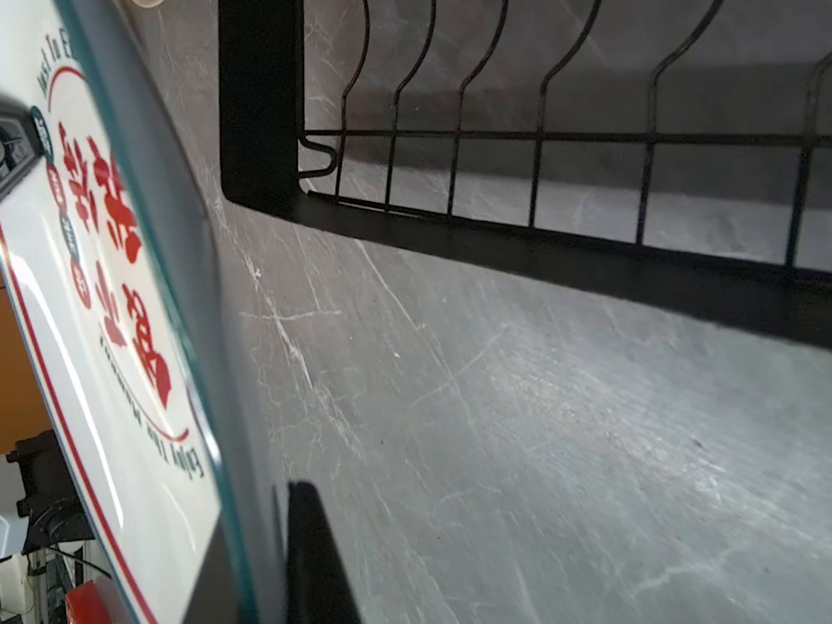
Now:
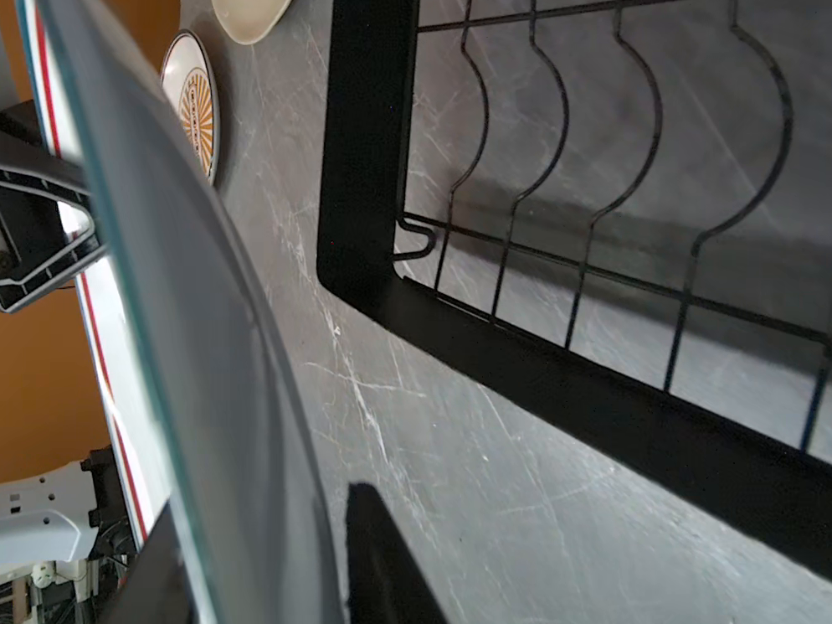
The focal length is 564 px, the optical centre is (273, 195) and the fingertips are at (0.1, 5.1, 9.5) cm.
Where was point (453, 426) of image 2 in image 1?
[367, 334]
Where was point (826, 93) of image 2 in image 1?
out of view
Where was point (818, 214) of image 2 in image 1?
[633, 40]
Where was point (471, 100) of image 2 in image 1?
[356, 14]
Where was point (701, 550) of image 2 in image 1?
[578, 377]
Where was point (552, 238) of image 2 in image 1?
[432, 121]
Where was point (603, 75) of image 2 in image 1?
out of view
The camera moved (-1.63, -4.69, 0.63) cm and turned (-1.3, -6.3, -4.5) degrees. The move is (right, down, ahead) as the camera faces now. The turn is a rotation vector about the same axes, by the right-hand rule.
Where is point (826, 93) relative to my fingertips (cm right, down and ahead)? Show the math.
In image 1: out of view, so can't triangulate
Estimated depth ≈ 16.6 cm
Right of the camera ≈ 16.4 cm
Down from the camera ≈ -2.8 cm
From the fingertips = (right, down, depth) - fingertips = (16.4, -2.8, 16.6) - (0.1, 5.1, 9.5) = (16.3, -7.9, 7.1) cm
If I closed now, would that point be between the fingertips? no
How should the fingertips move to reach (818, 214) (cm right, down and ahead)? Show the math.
In image 1: (633, 40)
Lens distortion: small, but non-square pixels can throw off triangulation
Estimated depth ≈ 16.9 cm
Right of the camera = (x - centre x) · depth / focal length = (818 - 273) · 16.9 / 564 = 16.3 cm
Down from the camera = (y - centre y) · depth / focal length = (214 - 195) · 16.9 / 564 = 0.6 cm
From the fingertips = (right, down, depth) - fingertips = (16.3, 0.6, 16.9) - (0.1, 5.1, 9.5) = (16.2, -4.5, 7.4) cm
If I closed now, would that point be between the fingertips? no
